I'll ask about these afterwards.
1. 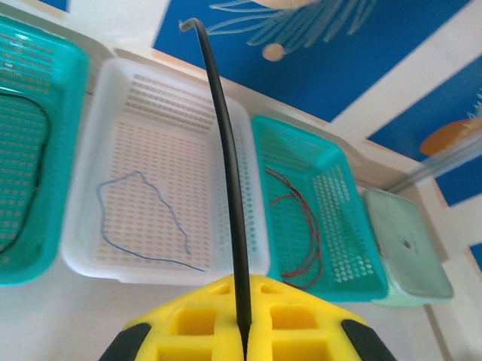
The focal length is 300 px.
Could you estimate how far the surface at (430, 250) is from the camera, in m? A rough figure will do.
I'd say 0.71 metres.
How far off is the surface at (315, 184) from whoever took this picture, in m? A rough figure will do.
Around 0.72 metres.
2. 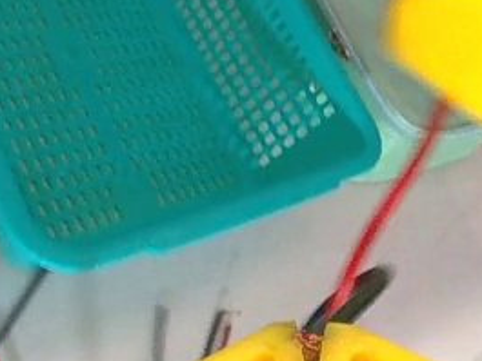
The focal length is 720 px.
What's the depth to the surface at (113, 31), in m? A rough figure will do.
Depth: 0.54 metres.
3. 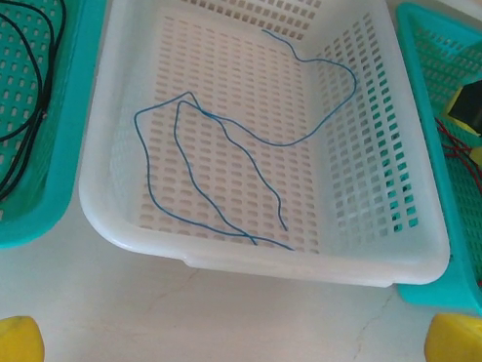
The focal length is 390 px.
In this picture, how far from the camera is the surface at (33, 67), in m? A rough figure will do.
That's 0.31 metres.
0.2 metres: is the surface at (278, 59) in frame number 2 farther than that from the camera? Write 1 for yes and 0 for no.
1
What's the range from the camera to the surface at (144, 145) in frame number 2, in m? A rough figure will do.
Approximately 0.51 metres.
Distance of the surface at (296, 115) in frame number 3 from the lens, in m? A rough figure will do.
0.43 metres, roughly.
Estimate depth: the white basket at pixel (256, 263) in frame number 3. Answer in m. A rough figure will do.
It's roughly 0.22 metres from the lens.
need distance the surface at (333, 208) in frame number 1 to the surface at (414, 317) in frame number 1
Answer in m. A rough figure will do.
Close to 0.33 metres.
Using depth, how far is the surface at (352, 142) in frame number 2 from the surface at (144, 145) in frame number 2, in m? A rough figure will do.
Somewhere around 0.15 metres.
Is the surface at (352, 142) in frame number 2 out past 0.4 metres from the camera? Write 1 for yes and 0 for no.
1
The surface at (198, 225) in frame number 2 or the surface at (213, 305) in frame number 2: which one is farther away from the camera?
The surface at (213, 305) in frame number 2 lies farther out.
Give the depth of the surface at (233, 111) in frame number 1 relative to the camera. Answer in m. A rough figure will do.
It's 0.57 metres away.
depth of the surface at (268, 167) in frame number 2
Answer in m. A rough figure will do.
0.53 metres from the camera.
